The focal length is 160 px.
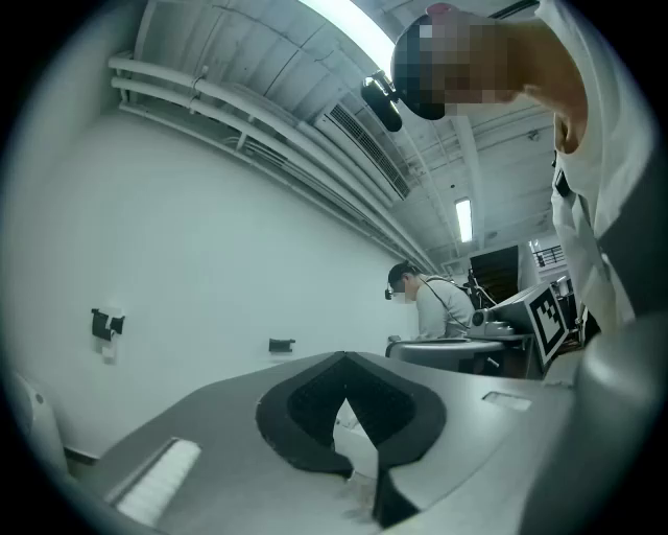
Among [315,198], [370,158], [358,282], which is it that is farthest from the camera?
[358,282]

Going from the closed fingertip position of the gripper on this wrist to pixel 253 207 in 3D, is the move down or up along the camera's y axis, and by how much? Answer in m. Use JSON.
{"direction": "up", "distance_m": 0.547}

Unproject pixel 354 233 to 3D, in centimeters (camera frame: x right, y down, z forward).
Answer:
(24.1, -45.5, 208.7)

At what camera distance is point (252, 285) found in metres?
1.037

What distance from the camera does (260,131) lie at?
3.013ft

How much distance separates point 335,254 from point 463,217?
1.733 metres

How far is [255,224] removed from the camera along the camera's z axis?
1.155 m

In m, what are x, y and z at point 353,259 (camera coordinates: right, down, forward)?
(0.208, -0.094, 1.928)

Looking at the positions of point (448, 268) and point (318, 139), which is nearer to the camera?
point (318, 139)

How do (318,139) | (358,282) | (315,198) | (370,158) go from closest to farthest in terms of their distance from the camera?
(318,139)
(370,158)
(315,198)
(358,282)

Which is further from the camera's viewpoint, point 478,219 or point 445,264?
point 445,264

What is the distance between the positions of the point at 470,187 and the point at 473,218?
0.735m

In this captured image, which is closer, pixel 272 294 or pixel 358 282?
pixel 272 294

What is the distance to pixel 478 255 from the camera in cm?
283.4

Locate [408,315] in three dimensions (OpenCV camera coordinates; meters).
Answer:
(1.346, 0.893, 2.728)

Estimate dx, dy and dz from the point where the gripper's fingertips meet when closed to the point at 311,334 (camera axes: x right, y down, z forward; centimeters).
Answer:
(-21.9, 52.1, 115.9)

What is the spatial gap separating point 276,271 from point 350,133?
4.128ft

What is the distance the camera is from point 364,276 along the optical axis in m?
2.011

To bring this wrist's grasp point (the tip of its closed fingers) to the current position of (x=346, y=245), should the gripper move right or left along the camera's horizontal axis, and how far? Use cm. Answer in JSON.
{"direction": "right", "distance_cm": 10.8}

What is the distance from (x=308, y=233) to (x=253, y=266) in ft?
2.133

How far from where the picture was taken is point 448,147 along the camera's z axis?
1.196m

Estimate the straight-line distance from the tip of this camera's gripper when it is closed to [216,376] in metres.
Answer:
1.135

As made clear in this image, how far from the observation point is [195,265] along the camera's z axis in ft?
2.616

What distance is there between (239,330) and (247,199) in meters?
1.015

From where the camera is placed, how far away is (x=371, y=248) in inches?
90.60

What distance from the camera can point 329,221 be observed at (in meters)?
1.789

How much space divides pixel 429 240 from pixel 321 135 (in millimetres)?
2702
